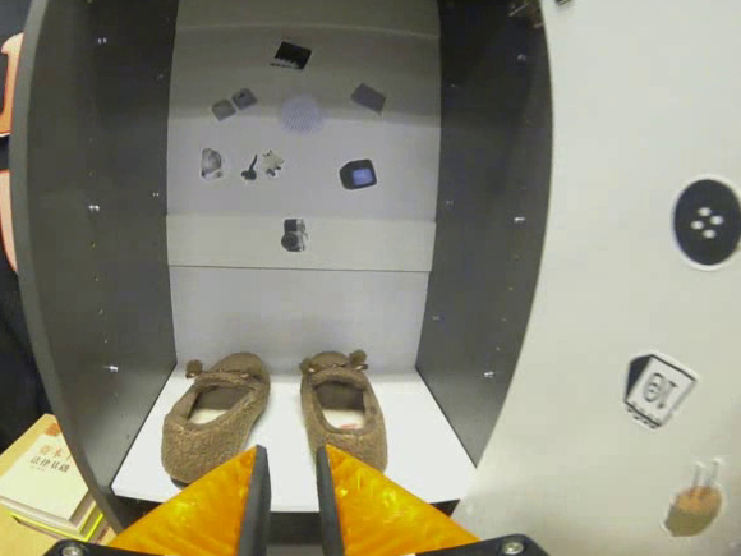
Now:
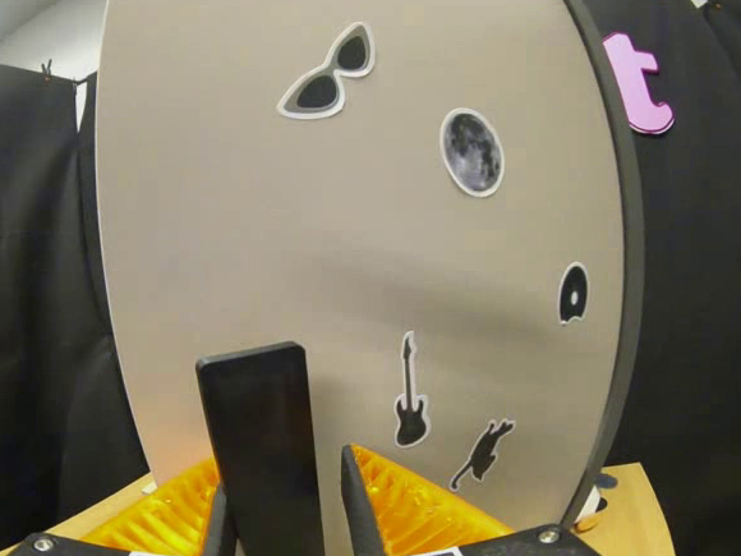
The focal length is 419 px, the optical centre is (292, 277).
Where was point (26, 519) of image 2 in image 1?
out of view
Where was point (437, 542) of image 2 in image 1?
on the gripper
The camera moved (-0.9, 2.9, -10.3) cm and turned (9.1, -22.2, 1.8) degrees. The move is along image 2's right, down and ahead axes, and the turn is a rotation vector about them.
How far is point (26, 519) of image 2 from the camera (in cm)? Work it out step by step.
Same point in image 1: out of view, so can't triangulate
Depth by eye ≈ 74.7 cm
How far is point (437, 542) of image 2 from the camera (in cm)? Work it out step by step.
Same point in image 1: it moves with the camera, so can't triangulate
Depth by eye ≈ 7.8 cm
